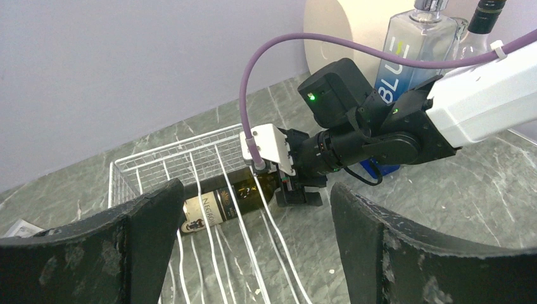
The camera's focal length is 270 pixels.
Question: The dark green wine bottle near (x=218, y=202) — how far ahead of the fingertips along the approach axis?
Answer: Around 12.4 cm forward.

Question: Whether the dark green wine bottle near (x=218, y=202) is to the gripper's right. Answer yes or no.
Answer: no

